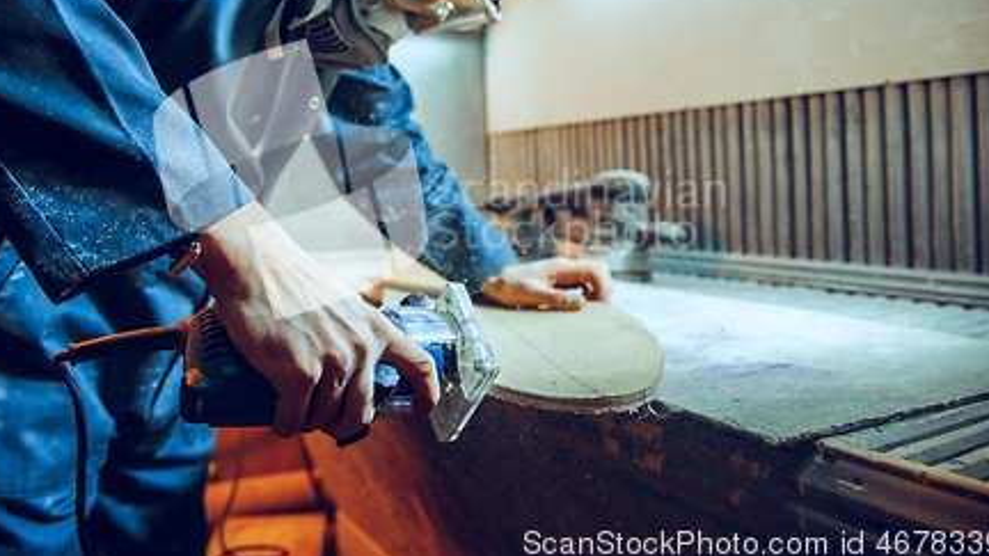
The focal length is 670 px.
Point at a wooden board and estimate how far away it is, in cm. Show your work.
Pixel: (559, 351)
Edges: (385, 294), (658, 383)
Apparent size = √((658 - 385)² + (383 - 294)²) = 287 px
Physical size ≈ 29.0 cm
Distance = focal length × physical size / apparent size = 670 × 29.0 / 287 = 67.7 cm
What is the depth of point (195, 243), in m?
0.469
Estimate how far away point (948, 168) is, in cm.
100.7
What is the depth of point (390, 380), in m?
0.522
